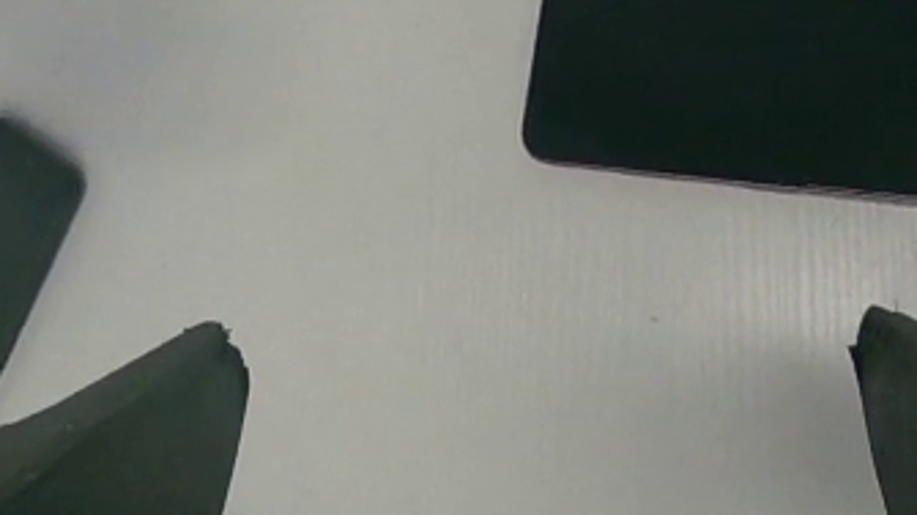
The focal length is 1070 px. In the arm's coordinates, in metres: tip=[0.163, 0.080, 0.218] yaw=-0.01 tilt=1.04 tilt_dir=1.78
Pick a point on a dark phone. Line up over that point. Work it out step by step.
Dark phone: at (4, 209)
Going straight down, the gripper lands at: (788, 336)
Offset right in the picture ≈ -0.342 m
Offset up in the picture ≈ 0.056 m
Picture right, in the arm's axes = (cos(yaw), sin(yaw)) = (cos(-0.01), sin(-0.01)) = (1.000, -0.010)
Picture up, in the arm's axes = (-sin(yaw), cos(yaw)) = (0.010, 1.000)
Move = offset right × picture right + offset up × picture up = -0.342 × (1.000, -0.010) + 0.056 × (0.010, 1.000) = (-0.341, 0.059) m
Goal = tip + move = (0.163, 0.080) + (-0.341, 0.059) = (-0.178, 0.139) m
Distance to move = √((-0.341)² + 0.059²) = 0.346 m
Already lined up (within 0.02 m)? 0.346 ≥ 0.02, so no
